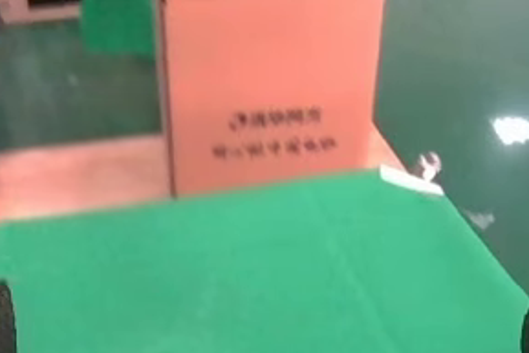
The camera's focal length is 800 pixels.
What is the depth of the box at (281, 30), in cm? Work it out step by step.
True size ≈ 42.3 cm
Edge pixels: (160, 39), (381, 23)
Size in pixels = √((381 - 160)² + (39 - 23)²) = 222 px
Distance = focal length · true size / size in pixels = 800 · 42.3 / 222 = 152.4 cm
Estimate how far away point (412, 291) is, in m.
0.779
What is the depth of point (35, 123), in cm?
247.3
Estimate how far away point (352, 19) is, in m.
1.511
